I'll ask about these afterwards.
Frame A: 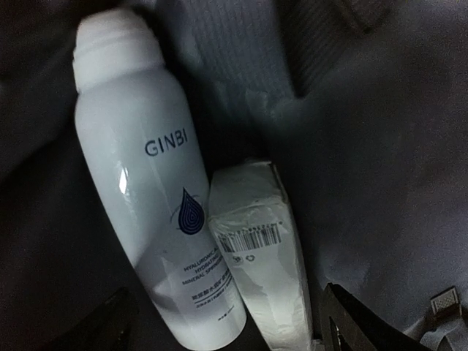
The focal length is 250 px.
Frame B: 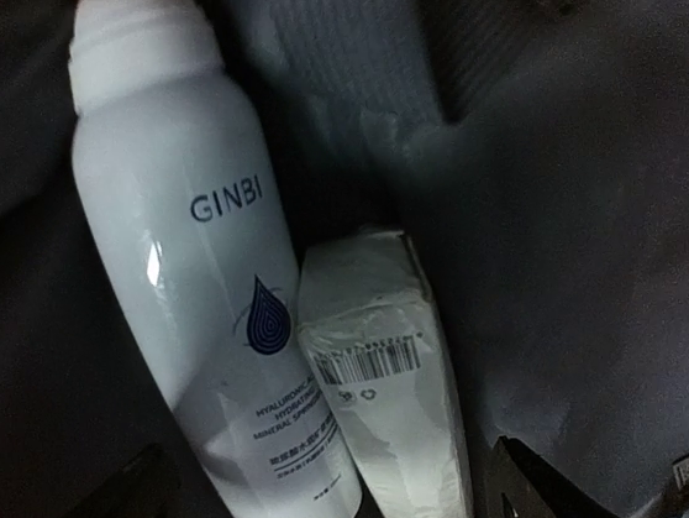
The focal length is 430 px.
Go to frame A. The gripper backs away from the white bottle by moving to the right.
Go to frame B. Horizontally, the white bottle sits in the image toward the left.
